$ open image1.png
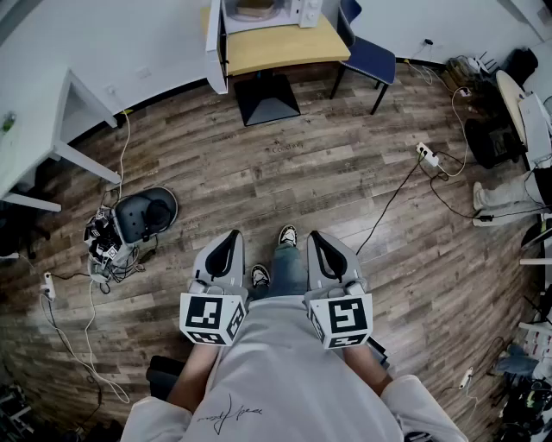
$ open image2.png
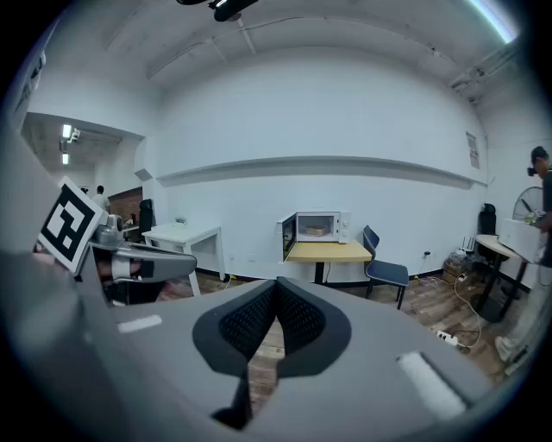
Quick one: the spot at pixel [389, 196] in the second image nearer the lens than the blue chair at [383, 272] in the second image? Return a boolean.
False
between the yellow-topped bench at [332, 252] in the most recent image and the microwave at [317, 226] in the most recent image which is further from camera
The microwave
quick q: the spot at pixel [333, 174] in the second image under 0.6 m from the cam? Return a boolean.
False
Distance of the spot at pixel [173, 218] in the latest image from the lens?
1.8 m
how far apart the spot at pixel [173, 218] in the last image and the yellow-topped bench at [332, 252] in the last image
2.3 m
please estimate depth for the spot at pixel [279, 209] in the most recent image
1.5 m
